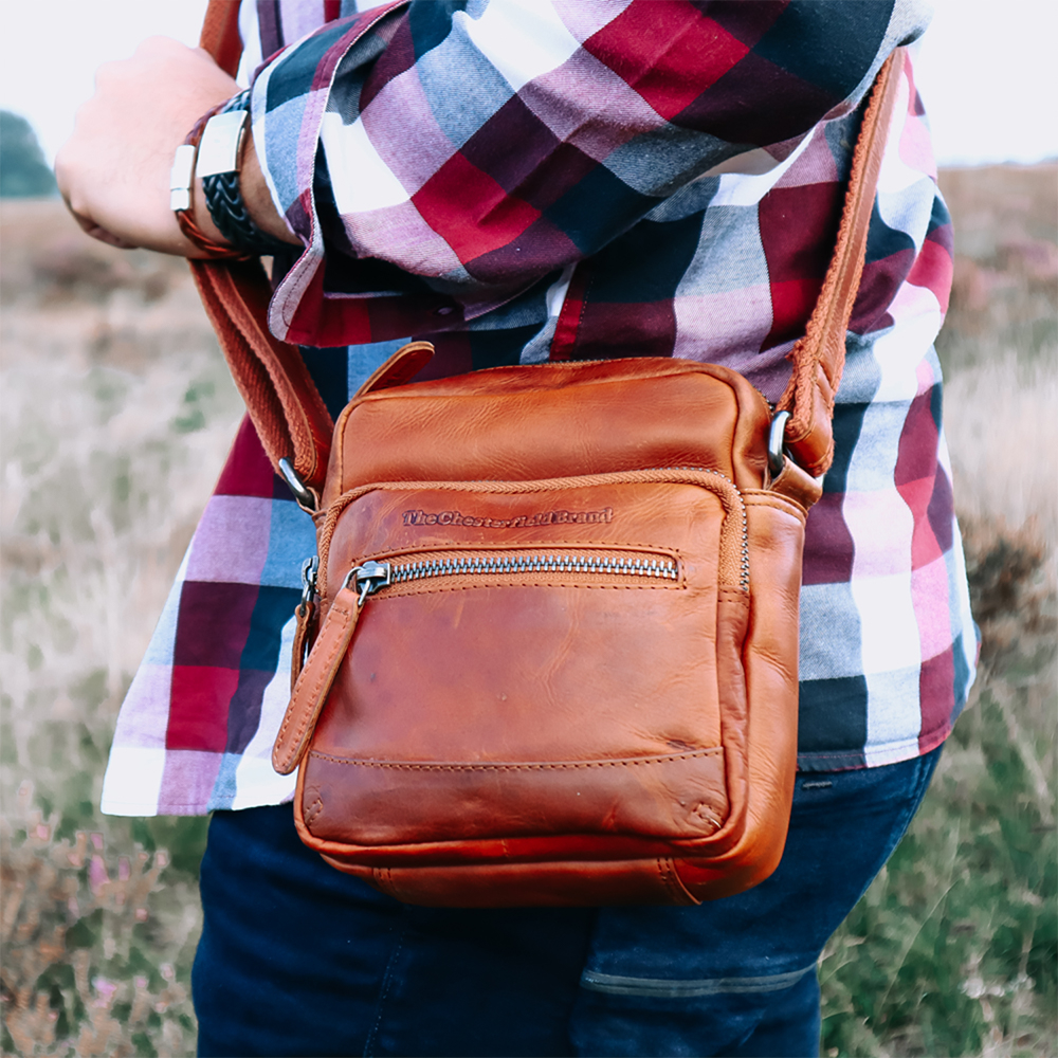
The estimated depth of the braided leather bracelet at (230, 184) from the camera is 64.4cm.
In this image, the depth of the metal d-ring at (777, 442) is roughly 58.9cm.
Out of the strap over shoulder at (837, 292) and pixel (281, 524), the one further from the camera is pixel (281, 524).
